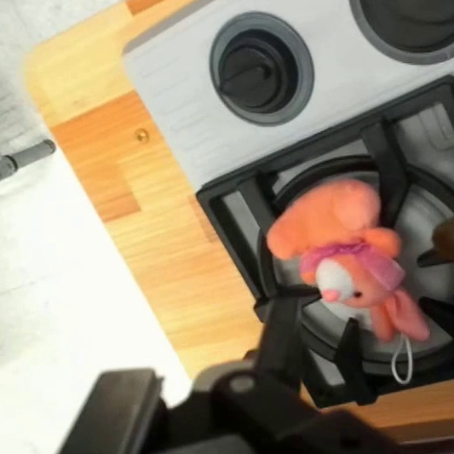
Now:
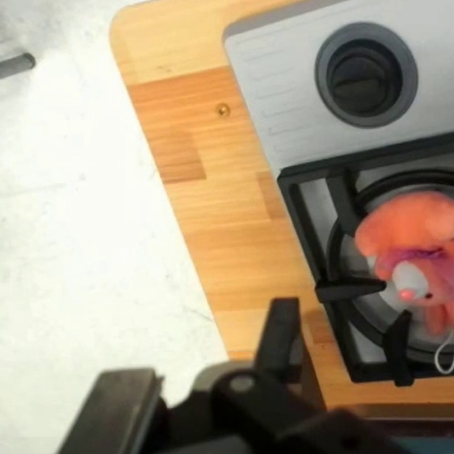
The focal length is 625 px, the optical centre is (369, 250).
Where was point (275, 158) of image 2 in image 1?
[195, 175]
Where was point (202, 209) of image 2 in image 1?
[144, 243]
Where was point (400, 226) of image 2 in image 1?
[312, 220]
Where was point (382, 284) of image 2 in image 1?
[316, 290]
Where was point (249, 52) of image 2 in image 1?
[146, 67]
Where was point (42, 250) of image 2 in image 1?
[83, 328]
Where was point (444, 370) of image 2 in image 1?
[403, 381]
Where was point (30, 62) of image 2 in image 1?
[50, 147]
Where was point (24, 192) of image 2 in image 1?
[60, 273]
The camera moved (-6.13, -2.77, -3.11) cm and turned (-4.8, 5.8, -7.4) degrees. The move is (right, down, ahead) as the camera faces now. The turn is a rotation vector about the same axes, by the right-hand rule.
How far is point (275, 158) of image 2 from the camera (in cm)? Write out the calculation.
Same point in image 1: (195, 175)
Lens distortion: small
With the camera's turn undone = (195, 175) rotated by (4.8, -5.8, 7.4) degrees = (137, 91)
Shift in x = 137 - 275 = -138 px
Pixels from centre = 137 - 369 = -232 px
Depth = (focal length * move right - pixels from centre * move ahead) / shift = (625 * (-6.13) - (-232) * (-3.11)) / (-138) = (-3831.25 - 721.52) / (-138) = -4552.77 / (-138) = 33.0 cm
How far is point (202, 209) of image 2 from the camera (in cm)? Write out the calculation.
Same point in image 1: (144, 243)
Lens distortion: small
With the camera's turn undone = (144, 243) rotated by (4.8, -5.8, 7.4) degrees = (74, 154)
Shift in x = 74 - 202 = -128 px
Pixels from centre = 74 - 369 = -295 px
Depth = (focal length * move right - pixels from centre * move ahead) / shift = (625 * (-6.13) - (-295) * (-3.11)) / (-128) = (-3831.25 - 917.45) / (-128) = -4748.7 / (-128) = 37.1 cm
